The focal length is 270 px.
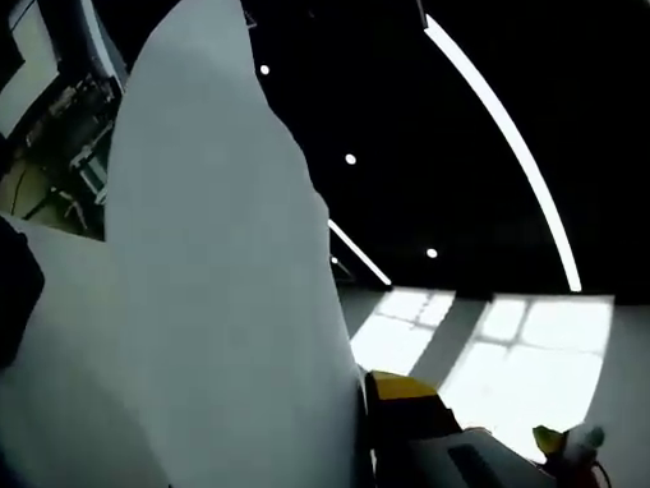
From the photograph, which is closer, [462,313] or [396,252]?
[462,313]

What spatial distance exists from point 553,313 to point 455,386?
139.3cm

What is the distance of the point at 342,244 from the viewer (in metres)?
5.241

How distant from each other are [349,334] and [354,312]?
0.613 m

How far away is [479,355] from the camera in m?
2.537

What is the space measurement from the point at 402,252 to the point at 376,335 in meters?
1.504

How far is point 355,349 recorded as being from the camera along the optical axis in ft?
14.713

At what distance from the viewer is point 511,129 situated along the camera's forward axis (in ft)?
4.354

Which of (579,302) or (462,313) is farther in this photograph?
(462,313)

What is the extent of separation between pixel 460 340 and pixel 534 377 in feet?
3.882

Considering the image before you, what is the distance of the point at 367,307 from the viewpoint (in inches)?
205.50

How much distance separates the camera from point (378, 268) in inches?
191.43

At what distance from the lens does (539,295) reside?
2.356 m

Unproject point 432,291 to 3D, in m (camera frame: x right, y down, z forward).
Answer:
(1.724, 0.781, 4.066)

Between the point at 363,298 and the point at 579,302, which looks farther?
the point at 363,298

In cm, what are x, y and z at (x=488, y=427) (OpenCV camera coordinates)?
(151.0, 178.8, 178.1)

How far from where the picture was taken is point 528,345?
2088 millimetres

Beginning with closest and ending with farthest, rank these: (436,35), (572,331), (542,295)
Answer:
(436,35) → (572,331) → (542,295)

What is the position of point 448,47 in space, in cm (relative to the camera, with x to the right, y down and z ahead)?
(71.9, -121.9, 119.9)

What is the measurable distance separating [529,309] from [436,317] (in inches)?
56.78

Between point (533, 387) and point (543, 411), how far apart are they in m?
0.310

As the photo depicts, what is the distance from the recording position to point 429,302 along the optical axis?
3939 mm

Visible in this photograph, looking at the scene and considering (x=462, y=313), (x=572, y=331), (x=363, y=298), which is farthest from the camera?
(x=363, y=298)
